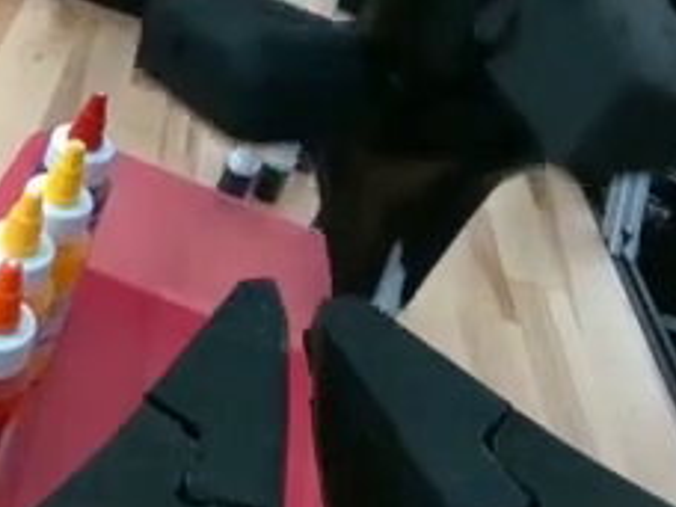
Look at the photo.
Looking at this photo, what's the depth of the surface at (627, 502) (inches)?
It's about 2.6 in away.
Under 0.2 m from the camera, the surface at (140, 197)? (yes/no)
No
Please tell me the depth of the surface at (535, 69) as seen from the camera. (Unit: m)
Approximately 0.259 m.
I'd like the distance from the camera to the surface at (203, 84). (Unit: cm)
Somewhere near 24.1 cm.
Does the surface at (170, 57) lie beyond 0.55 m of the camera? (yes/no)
No
